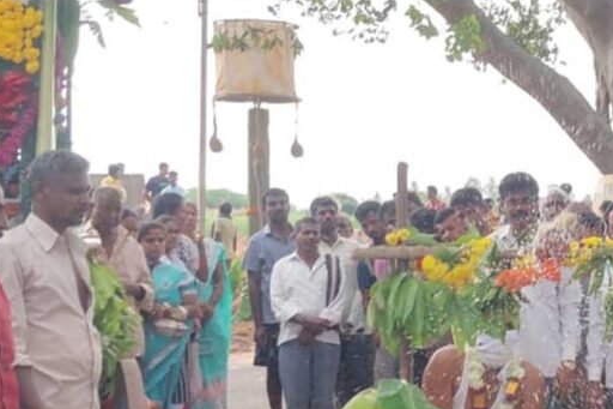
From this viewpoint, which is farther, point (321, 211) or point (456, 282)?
point (321, 211)

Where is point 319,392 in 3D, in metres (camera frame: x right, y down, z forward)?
(0.07, 1.11, 7.39)

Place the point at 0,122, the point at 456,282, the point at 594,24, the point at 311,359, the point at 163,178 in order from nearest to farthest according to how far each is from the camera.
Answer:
the point at 456,282
the point at 0,122
the point at 311,359
the point at 594,24
the point at 163,178

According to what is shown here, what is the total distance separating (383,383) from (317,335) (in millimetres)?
3509

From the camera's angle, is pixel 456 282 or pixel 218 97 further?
pixel 218 97

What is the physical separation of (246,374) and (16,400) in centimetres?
850

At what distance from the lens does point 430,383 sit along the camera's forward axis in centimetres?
443

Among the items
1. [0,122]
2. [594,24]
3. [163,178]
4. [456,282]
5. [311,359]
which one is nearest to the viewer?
[456,282]

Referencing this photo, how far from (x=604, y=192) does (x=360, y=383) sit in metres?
2.02

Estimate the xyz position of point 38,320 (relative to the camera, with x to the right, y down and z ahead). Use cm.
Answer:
(-87, 38, 418)

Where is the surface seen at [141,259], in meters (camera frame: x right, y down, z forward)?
(-0.80, 0.27, 6.24)

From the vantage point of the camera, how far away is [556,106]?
1012 cm

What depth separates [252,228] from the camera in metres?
13.3

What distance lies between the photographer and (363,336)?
785cm

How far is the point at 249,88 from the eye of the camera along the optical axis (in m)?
10.8

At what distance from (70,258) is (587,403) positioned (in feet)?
6.74

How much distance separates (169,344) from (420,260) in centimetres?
240

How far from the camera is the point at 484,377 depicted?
4.40 metres

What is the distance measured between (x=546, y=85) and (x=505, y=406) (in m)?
6.04

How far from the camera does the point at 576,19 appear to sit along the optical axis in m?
10.7

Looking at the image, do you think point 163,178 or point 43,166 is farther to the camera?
point 163,178

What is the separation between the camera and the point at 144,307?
19.2 feet

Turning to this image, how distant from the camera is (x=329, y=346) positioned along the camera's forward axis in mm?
7468
